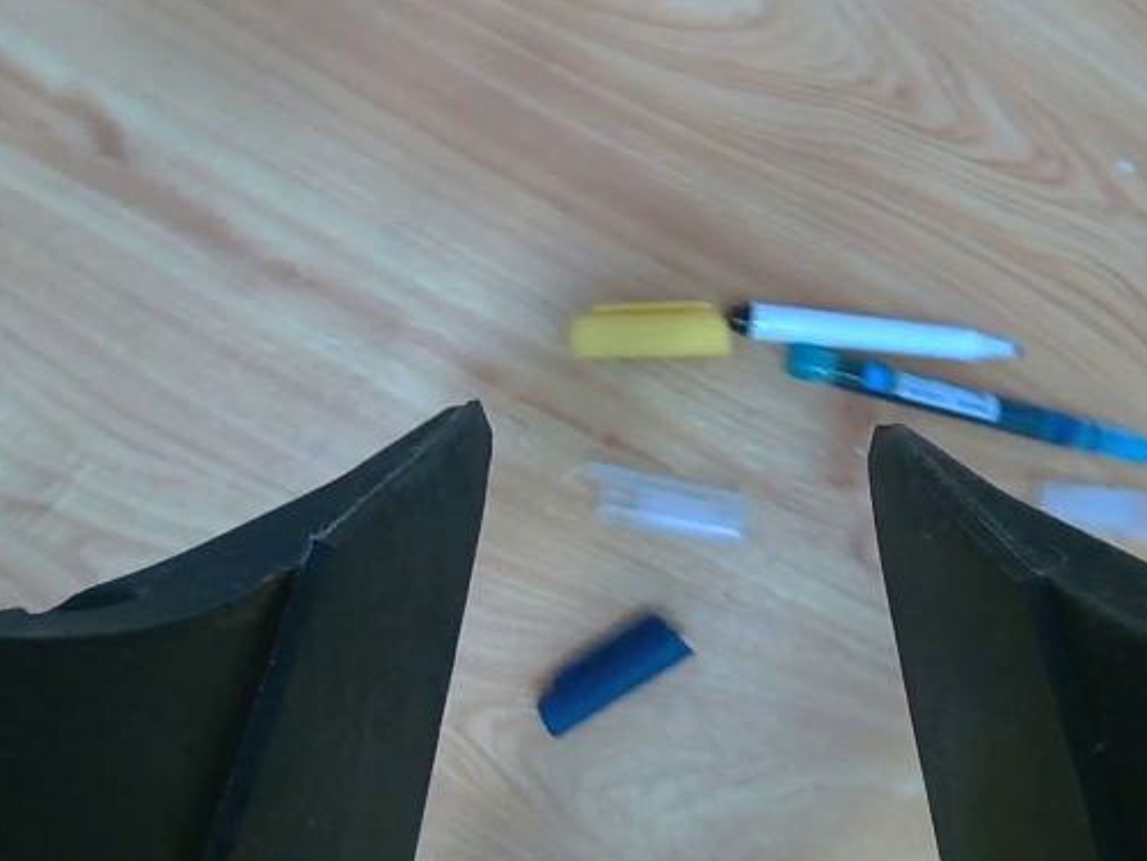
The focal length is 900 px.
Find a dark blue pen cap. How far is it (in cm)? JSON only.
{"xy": [614, 674], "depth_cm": 23.1}
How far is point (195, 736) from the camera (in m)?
0.07
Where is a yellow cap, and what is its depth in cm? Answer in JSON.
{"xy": [653, 333], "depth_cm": 23.6}
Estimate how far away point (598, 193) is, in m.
0.24
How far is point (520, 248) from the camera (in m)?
0.24
